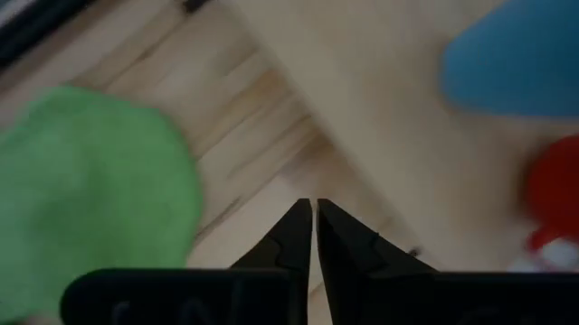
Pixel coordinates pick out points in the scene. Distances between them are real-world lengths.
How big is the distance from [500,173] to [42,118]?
395 millimetres

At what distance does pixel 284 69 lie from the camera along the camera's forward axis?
0.178 meters

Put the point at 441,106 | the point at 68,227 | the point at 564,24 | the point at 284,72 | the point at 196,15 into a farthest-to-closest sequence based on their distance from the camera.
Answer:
1. the point at 196,15
2. the point at 68,227
3. the point at 441,106
4. the point at 284,72
5. the point at 564,24

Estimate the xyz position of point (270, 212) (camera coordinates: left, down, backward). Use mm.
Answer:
(25, 54, -332)

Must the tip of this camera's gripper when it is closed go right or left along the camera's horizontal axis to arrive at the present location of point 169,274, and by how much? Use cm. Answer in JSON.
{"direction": "left", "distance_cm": 2.5}

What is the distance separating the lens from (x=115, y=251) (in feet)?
0.932

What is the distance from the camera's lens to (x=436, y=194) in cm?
20.5

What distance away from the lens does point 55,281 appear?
24.3cm

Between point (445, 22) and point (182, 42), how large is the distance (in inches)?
9.46

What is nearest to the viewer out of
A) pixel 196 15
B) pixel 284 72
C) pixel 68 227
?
pixel 284 72

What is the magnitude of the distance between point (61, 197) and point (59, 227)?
29 mm

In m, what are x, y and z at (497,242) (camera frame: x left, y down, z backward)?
(-0.155, 0.058, -0.219)

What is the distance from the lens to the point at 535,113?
0.144 m

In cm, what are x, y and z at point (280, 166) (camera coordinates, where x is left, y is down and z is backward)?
(1.2, 0.1, -33.0)

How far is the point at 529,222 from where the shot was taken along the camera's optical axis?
0.730 ft

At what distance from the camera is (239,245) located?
0.329 metres

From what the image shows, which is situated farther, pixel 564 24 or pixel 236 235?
pixel 236 235

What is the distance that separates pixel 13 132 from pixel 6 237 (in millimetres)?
97

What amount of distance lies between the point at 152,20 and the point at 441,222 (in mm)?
319

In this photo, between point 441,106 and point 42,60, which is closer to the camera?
point 441,106

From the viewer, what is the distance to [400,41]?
0.631ft

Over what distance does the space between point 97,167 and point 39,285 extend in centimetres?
10.9

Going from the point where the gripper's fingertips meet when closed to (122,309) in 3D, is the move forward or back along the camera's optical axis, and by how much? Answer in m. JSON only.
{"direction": "back", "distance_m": 0.074}

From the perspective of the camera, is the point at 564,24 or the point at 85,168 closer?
the point at 564,24

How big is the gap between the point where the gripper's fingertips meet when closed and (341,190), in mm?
241

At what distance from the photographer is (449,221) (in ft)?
0.685

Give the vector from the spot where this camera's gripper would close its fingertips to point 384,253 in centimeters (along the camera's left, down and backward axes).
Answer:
(-1.1, 0.1, 4.5)
